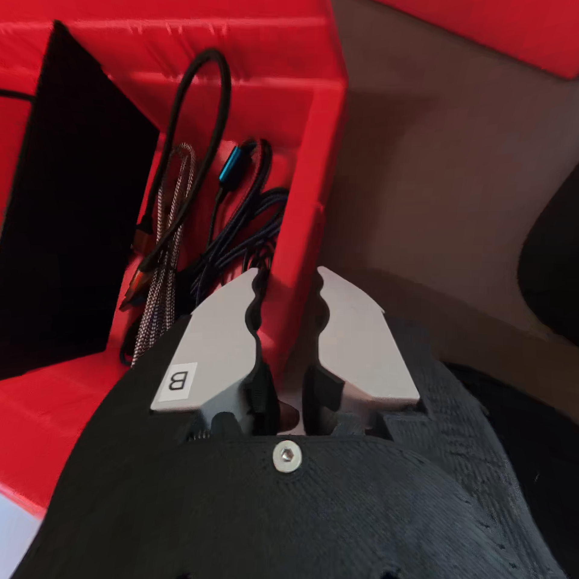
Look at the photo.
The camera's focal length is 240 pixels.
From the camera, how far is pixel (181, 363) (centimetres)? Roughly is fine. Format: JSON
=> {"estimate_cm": 7}
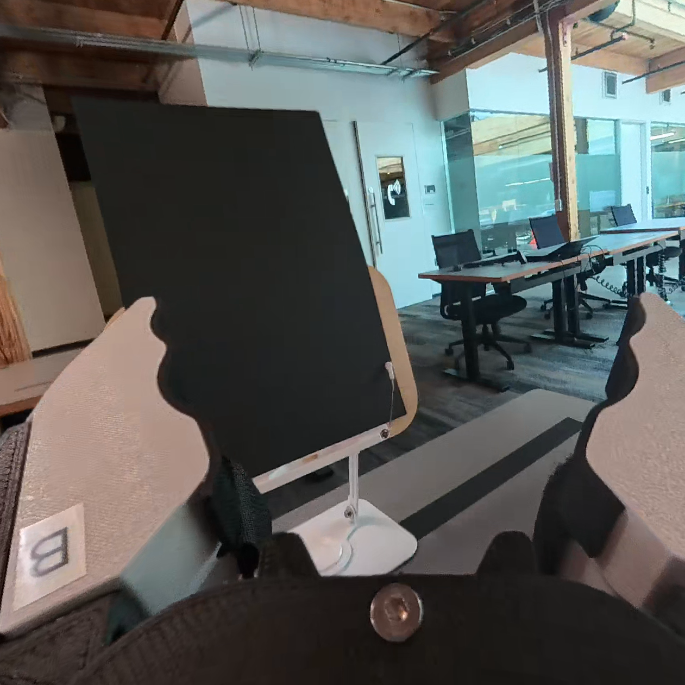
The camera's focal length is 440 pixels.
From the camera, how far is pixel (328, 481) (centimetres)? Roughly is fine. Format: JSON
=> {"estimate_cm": 213}
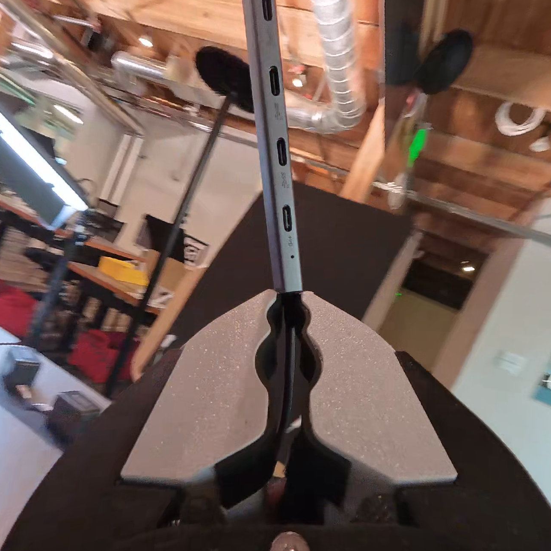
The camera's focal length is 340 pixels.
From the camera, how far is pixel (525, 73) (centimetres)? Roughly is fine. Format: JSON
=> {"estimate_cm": 271}
